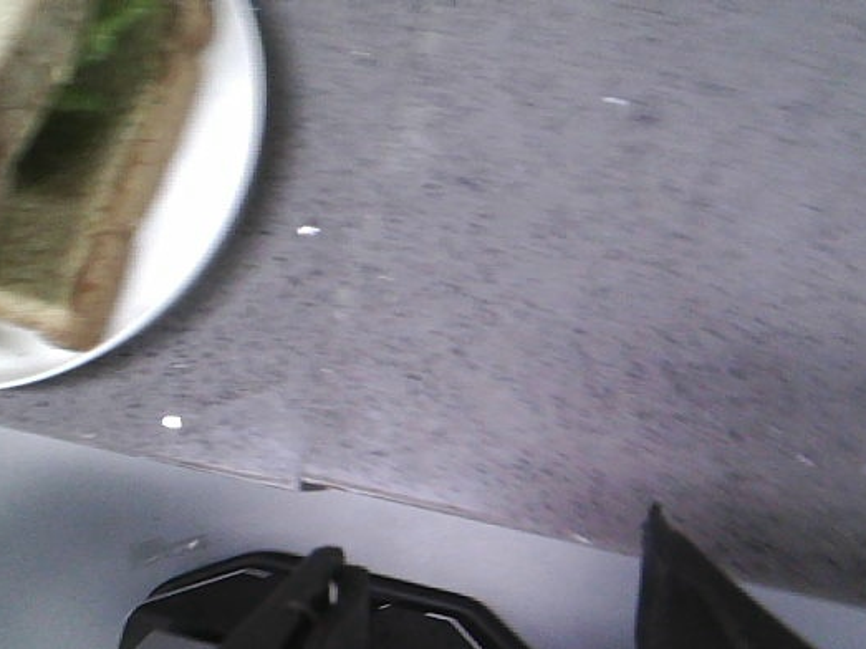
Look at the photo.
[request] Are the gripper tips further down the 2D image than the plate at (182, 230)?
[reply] yes
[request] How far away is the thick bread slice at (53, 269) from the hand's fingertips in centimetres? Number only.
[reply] 21.8
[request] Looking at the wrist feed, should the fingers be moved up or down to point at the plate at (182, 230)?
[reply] up
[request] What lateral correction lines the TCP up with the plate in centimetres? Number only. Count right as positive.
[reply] -10.6
